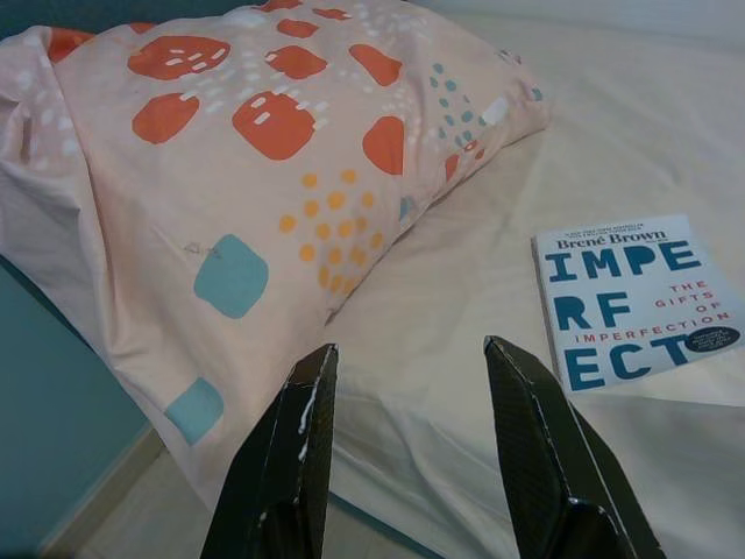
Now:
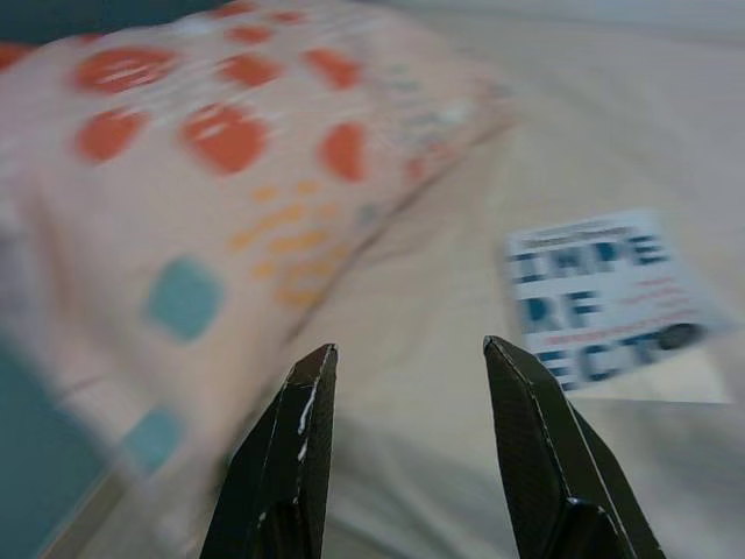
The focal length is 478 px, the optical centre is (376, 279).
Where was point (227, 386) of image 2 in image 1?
[269, 362]
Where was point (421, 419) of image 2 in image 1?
[452, 407]
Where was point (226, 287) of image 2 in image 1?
[272, 267]
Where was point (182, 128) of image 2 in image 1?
[234, 115]
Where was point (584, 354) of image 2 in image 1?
[617, 352]
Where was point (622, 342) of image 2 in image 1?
[655, 343]
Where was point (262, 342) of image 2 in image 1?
[303, 323]
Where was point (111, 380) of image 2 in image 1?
[158, 351]
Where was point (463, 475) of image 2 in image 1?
[492, 463]
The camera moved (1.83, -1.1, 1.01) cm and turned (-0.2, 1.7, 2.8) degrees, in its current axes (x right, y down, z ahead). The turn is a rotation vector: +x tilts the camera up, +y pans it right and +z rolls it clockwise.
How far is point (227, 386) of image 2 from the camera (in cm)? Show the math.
Match in image 1: (269, 362)
Lens distortion: small
Corrected for the turn = (269, 362) rotated by (0.2, -1.7, -2.8) degrees = (258, 366)
Shift in x = 258 - 227 = 31 px
Pixels from centre = 258 - 376 = -118 px
Depth = (focal length * move right - pixels from centre * move ahead) / shift = (478 * 1.83 - (-118) * 1.01) / 31 = (874.74 - (-119.18)) / 31 = 993.92 / 31 = 32.1 cm
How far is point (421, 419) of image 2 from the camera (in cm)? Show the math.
Match in image 1: (452, 407)
Lens distortion: small
Corrected for the turn = (452, 407) rotated by (0.2, -1.7, -2.8) degrees = (444, 401)
Shift in x = 444 - 421 = 23 px
Pixels from centre = 444 - 376 = 68 px
Depth = (focal length * move right - pixels from centre * move ahead) / shift = (478 * 1.83 - 68 * 1.01) / 23 = (874.74 - 68.68) / 23 = 806.06 / 23 = 35.0 cm
